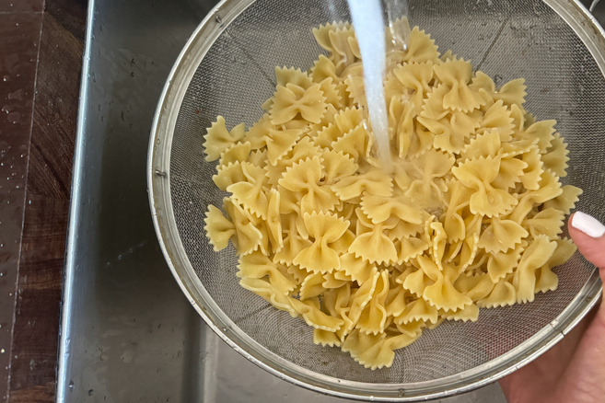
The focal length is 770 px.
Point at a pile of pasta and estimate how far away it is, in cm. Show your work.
Pixel: (384, 216)
Endpoints: (210, 205), (577, 197)
Size in the image = √((577 − 210)² + (205 − 197)²) = 367 px
Real size ≈ 18.0 cm
Distance from the camera = focal length × real size / size in the image = 770 × 18.0 / 367 = 37.8 cm
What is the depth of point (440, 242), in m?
0.36
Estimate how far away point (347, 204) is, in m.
0.39
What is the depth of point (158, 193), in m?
0.36
